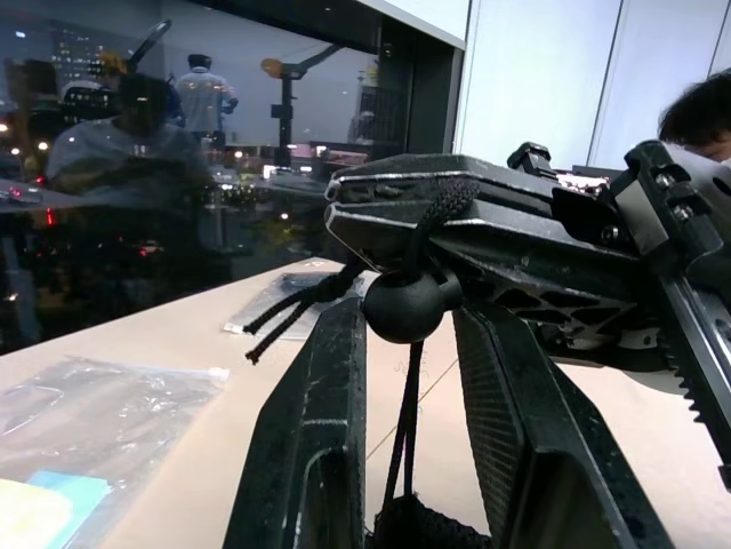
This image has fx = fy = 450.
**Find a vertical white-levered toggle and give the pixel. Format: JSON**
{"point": null}

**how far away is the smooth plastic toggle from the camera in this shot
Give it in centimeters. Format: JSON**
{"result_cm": 9.0}

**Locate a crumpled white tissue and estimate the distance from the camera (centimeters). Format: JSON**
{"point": null, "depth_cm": null}

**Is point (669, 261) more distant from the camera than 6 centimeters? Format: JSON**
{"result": true}

